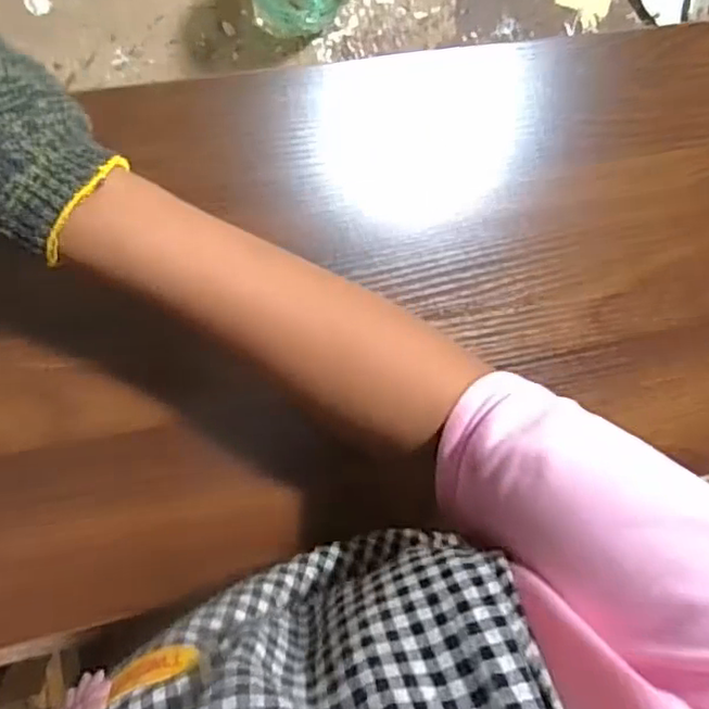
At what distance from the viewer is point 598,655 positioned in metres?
0.222

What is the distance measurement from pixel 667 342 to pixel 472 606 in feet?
0.974

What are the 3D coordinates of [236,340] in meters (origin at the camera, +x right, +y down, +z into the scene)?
(-0.060, -0.009, 0.310)

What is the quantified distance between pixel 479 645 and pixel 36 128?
0.281m

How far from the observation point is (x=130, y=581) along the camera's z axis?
0.405 m

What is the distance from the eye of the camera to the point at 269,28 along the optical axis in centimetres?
50.3

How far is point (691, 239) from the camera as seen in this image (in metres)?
0.493

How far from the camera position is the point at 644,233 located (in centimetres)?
48.2

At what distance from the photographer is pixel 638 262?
479mm

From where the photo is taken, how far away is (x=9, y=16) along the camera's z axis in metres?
0.440

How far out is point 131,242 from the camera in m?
0.284

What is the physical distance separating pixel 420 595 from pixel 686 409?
0.292 meters

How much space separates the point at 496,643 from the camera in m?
0.245

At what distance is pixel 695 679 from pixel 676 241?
0.351m

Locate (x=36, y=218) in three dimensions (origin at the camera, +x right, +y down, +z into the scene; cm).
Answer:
(-14.6, -6.3, 26.8)

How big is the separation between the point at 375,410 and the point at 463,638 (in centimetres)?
10.6

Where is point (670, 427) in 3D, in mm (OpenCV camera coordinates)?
(206, 42, 472)
